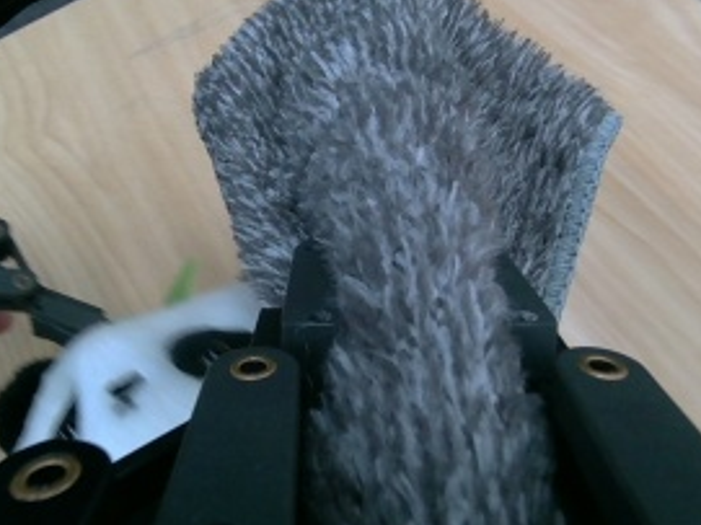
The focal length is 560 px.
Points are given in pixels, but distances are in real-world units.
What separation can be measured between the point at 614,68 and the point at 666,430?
0.289 m

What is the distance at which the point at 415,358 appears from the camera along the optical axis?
75 mm

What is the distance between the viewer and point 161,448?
2.79 inches

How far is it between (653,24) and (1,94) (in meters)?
0.385

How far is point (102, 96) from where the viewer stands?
32.8 cm

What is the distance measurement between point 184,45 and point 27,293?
202 mm

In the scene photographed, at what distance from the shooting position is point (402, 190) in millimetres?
90

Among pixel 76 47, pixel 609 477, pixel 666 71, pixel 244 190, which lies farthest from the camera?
pixel 76 47

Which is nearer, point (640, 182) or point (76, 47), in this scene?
point (640, 182)

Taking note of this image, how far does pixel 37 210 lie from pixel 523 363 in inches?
11.73

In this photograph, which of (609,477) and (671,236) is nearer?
(609,477)

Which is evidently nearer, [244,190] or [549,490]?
[549,490]

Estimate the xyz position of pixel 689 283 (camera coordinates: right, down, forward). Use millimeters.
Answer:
(151, 9, 250)

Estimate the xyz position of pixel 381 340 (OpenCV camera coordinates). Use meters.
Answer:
(0.004, 0.011, 0.078)

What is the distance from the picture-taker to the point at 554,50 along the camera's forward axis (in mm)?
308

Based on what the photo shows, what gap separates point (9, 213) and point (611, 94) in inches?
13.00

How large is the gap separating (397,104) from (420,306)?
0.139 ft

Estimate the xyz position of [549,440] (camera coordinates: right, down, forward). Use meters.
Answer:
(0.025, 0.023, 0.072)

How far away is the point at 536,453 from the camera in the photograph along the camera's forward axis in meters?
0.070

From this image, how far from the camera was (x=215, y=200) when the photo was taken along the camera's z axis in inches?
11.50

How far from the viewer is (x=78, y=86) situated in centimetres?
33.3

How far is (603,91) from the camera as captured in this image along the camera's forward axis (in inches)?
11.59

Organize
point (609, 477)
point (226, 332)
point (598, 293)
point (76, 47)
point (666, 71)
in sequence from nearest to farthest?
1. point (609, 477)
2. point (226, 332)
3. point (598, 293)
4. point (666, 71)
5. point (76, 47)
